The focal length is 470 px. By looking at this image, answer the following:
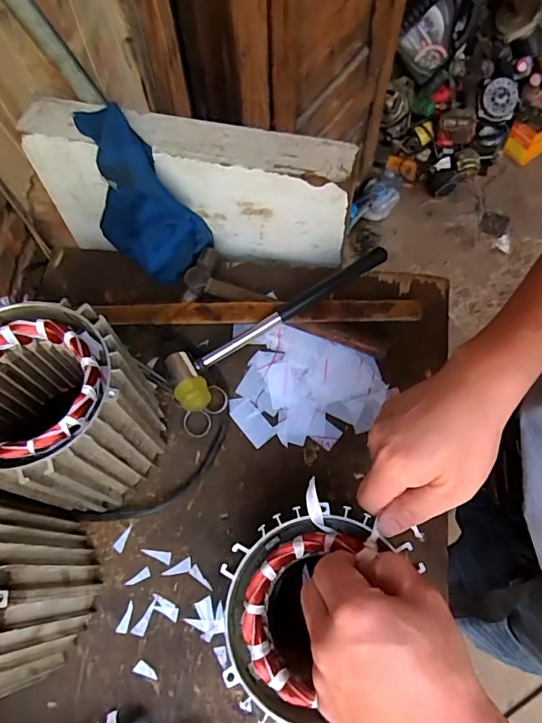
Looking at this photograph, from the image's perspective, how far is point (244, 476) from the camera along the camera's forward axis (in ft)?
1.554

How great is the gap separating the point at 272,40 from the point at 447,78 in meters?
0.718

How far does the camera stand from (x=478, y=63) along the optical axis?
3.883 feet

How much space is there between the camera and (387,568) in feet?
0.903

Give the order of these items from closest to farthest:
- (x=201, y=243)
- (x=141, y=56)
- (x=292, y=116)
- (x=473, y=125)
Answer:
(x=201, y=243) < (x=141, y=56) < (x=292, y=116) < (x=473, y=125)

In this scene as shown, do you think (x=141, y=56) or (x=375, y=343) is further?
(x=141, y=56)

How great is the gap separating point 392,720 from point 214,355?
349 mm

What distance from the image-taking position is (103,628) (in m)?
0.415

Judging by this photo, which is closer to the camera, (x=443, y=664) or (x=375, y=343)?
(x=443, y=664)

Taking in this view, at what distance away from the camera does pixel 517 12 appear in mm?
1134

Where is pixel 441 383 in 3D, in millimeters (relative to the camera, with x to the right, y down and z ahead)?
(115, 16, 307)

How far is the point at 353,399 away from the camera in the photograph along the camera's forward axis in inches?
19.59

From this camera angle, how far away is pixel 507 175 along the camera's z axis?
1309 mm

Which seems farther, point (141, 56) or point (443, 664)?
point (141, 56)

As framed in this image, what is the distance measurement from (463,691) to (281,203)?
45.3cm

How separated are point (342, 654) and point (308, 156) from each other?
0.437 m

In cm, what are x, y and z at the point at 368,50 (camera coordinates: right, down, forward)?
(18.9, -58.5, 92.6)

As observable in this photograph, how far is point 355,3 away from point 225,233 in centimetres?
53.4

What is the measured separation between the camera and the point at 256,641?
298mm

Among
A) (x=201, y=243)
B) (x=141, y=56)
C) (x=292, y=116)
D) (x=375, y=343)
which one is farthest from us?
(x=292, y=116)

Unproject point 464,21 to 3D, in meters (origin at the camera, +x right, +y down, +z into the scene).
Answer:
(0.443, -0.766, 1.093)

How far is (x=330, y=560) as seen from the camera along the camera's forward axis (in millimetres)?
286

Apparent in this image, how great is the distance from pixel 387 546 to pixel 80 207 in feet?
1.590
